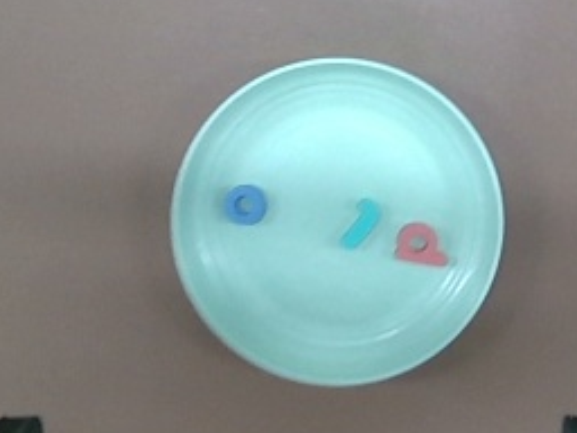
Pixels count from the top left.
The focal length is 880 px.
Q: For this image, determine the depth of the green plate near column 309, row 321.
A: 556 millimeters
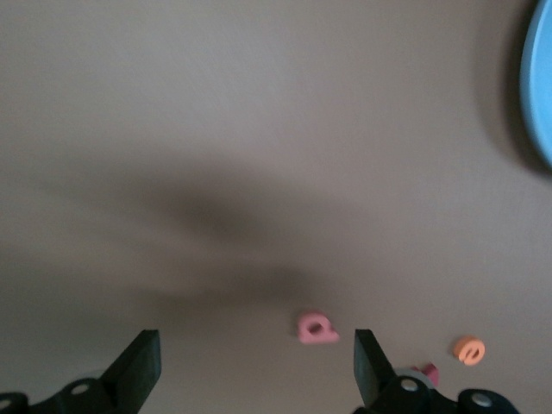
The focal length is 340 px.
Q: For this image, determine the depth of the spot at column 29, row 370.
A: 238 millimeters
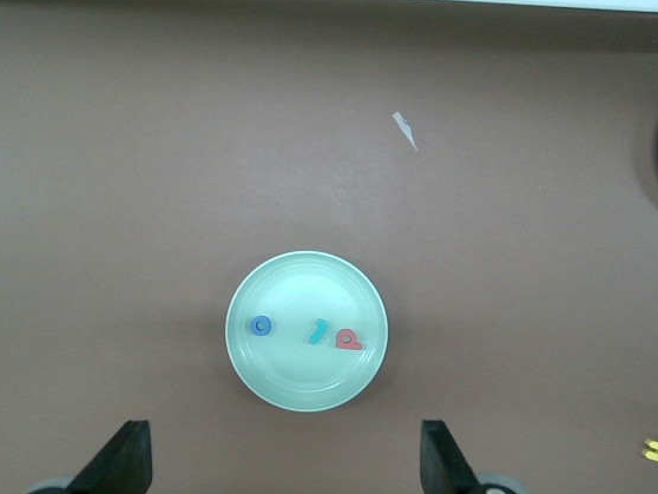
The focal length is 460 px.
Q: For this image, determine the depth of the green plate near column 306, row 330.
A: 573 millimeters
